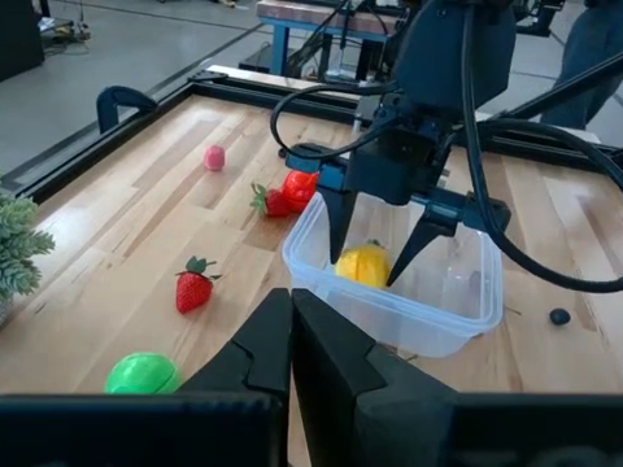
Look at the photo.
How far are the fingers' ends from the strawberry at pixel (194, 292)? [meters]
The fingertips are 0.265 m from the strawberry at pixel (194, 292).
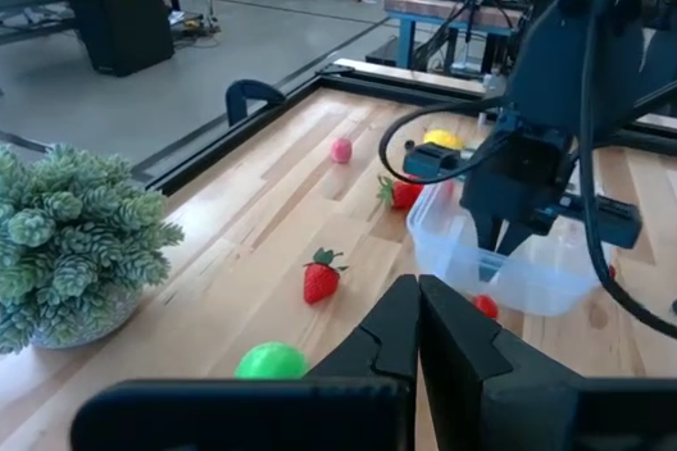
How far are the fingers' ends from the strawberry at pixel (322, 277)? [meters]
The fingertips are 0.266 m from the strawberry at pixel (322, 277).
